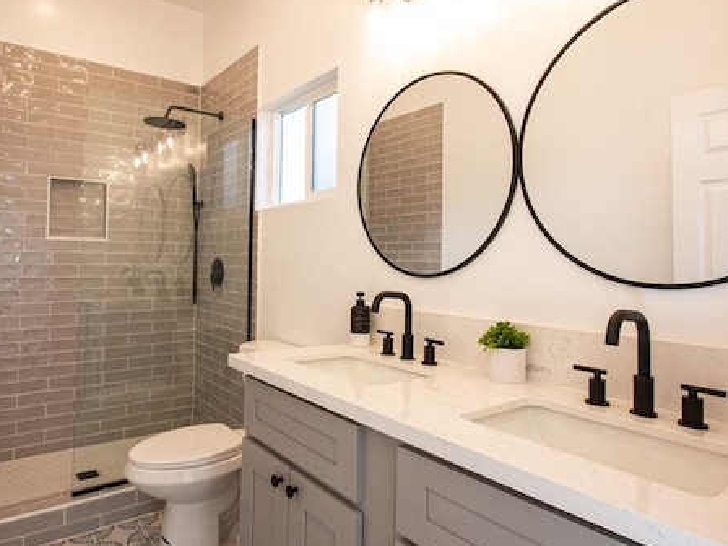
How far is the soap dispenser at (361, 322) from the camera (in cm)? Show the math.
Endpoints: (361, 291), (360, 346)
Physical size ≈ 20.9 cm
Size in pixels = √((361 - 360)² + (346 - 291)²) = 55 px
Focal length ≈ 470 px
Distance = focal length · physical size / size in pixels = 470 · 20.9 / 55 = 178.6 cm
